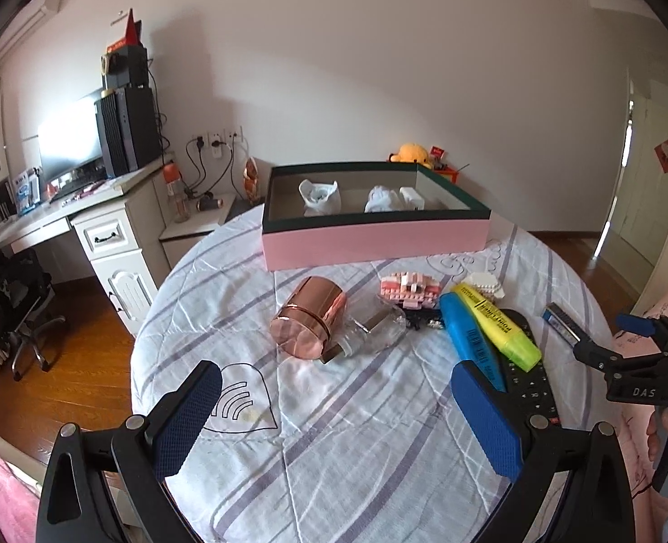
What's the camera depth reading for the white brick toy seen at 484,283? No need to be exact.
24 centimetres, roughly.
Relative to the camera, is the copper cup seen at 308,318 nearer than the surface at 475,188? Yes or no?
yes
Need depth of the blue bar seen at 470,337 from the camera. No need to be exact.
Close to 19 centimetres.
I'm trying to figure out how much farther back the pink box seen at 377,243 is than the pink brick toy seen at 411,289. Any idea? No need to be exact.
Depth difference is 9 centimetres.
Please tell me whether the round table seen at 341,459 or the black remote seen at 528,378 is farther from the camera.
Looks like the black remote.
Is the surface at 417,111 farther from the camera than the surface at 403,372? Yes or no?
yes
